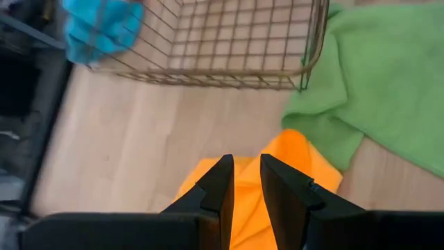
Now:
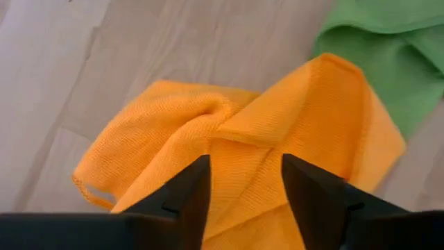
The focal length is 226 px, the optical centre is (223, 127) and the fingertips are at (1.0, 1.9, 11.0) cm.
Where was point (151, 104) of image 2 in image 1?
[201, 173]
